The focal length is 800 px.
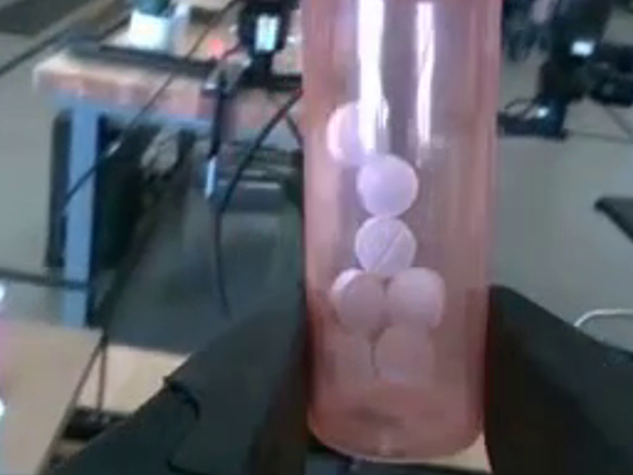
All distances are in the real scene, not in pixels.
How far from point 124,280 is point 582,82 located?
1424 mm

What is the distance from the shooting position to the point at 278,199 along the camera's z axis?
2.737 m

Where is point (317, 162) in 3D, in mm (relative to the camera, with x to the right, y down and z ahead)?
(0, -9, 98)

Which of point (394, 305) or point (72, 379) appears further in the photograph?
point (72, 379)

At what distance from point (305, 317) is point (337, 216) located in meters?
0.013

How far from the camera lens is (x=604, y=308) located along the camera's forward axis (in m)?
2.723

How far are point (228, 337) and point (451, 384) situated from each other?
2.9 centimetres

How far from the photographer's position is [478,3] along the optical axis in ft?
0.299

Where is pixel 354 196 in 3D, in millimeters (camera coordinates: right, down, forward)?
(5, -5, 95)

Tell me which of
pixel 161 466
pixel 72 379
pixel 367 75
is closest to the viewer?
pixel 161 466

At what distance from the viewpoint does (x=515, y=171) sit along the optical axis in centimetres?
376.4

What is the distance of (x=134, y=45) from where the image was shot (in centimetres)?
177.6

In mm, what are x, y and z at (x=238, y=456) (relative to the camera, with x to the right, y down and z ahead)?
(-6, 17, 63)

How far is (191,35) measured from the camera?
1910 millimetres

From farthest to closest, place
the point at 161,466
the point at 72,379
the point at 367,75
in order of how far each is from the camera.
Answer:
the point at 72,379 > the point at 367,75 > the point at 161,466

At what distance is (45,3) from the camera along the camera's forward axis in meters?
5.428

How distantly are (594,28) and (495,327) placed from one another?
62.56 inches

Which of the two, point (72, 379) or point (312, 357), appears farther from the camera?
point (72, 379)

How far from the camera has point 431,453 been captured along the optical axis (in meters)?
0.100

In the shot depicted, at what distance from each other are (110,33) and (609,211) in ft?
4.459

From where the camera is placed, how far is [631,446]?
6.5 cm

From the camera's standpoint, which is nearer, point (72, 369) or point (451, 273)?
point (451, 273)

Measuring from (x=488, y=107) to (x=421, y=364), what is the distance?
0.105 ft
